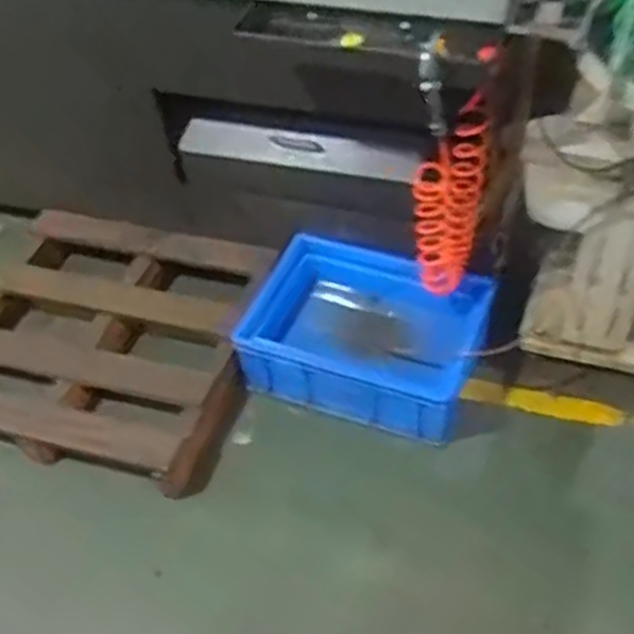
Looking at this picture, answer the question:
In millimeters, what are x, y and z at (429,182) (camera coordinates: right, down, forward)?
(201, -238, 1473)

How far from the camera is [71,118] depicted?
194.7 cm

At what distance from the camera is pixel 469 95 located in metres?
1.410

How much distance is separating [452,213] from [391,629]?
0.812 meters

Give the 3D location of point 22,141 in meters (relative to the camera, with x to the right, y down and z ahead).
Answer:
(-0.697, -0.412, 2.011)

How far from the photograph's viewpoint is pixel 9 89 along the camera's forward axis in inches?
75.26

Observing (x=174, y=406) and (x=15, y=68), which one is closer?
(x=174, y=406)

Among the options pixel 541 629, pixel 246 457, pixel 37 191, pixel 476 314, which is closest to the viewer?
pixel 541 629

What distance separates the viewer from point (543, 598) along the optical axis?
149.5 centimetres

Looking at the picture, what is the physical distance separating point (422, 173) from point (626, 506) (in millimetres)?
733

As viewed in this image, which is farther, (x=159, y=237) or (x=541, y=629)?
(x=159, y=237)

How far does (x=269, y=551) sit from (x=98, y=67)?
3.585 ft

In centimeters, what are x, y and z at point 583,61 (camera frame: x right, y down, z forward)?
(40.9, -39.0, 127.6)

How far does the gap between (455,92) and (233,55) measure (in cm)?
50.4

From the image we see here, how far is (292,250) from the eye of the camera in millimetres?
1824

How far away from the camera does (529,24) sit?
131.6cm

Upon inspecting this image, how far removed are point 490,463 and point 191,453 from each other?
0.590 m

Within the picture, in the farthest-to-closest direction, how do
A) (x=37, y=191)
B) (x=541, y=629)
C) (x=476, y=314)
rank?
(x=37, y=191) > (x=476, y=314) > (x=541, y=629)

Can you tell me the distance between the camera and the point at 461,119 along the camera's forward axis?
4.813 feet

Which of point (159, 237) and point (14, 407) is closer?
point (14, 407)

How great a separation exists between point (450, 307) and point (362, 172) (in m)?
0.356

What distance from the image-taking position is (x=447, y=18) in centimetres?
139.3

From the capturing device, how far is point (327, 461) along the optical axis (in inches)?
64.79
